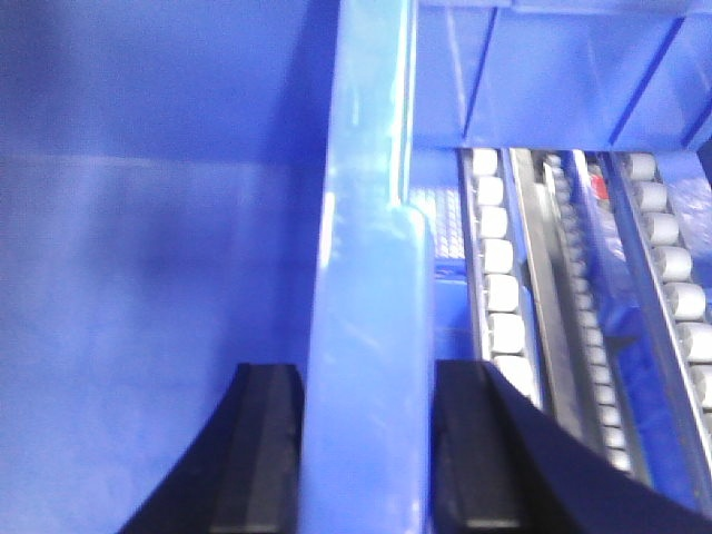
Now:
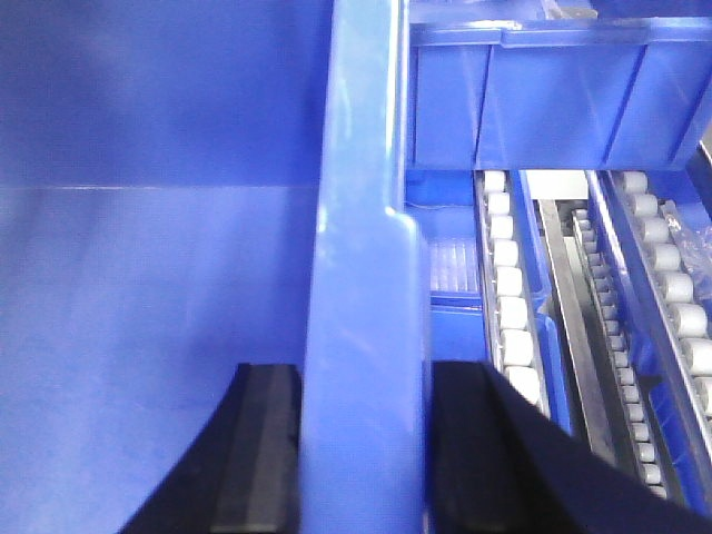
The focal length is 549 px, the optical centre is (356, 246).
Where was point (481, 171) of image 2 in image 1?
[468, 147]
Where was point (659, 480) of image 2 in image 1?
[621, 444]
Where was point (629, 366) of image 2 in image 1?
[596, 327]
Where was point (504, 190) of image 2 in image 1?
[495, 172]
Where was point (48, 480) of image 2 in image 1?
out of view
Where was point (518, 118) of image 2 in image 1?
[519, 92]
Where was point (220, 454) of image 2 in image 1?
on the gripper
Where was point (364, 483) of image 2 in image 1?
moved
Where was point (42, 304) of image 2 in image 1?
out of view
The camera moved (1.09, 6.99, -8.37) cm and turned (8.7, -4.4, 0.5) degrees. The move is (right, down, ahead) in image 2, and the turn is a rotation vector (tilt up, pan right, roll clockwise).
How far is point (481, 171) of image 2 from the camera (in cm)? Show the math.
Same point in image 1: (468, 147)
Lens distortion: small
Without the rotation = (468, 147) rotated by (-8.7, 4.4, -0.5) degrees = (510, 229)
Disparity in y = 229 - 171 = 58 px
Pixels from centre = 229 - 246 = -17 px
Depth = (focal length · move down - pixels from centre · move ahead) / disparity = (549 · 6.99 - (-17) · (-8.37)) / 58 = (3837.51 - 142.29) / 58 = 3695.22 / 58 = 63.7 cm
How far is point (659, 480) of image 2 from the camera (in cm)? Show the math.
Same point in image 1: (621, 444)
Lens distortion: small
Without the rotation = (621, 444) rotated by (-8.7, 4.4, -0.5) degrees = (699, 553)
Disparity in y = 553 - 480 = 73 px
Pixels from centre = 553 - 246 = 307 px
Depth = (focal length · move down - pixels from centre · move ahead) / disparity = (549 · 6.99 - 307 · (-8.37)) / 73 = (3837.51 - (-2569.59)) / 73 = 6407.1 / 73 = 87.8 cm
